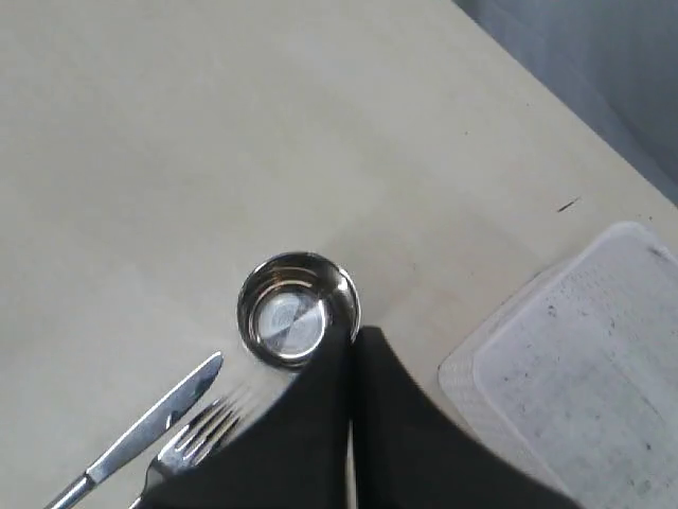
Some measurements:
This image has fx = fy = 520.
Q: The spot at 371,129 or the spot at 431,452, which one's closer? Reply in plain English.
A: the spot at 431,452
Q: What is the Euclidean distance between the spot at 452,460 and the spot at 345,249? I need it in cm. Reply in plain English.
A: About 30.6 centimeters, straight-line.
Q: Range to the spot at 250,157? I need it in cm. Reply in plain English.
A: Estimated at 37.9 centimeters.
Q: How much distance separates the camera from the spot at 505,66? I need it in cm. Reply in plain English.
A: That's 43.4 centimeters.
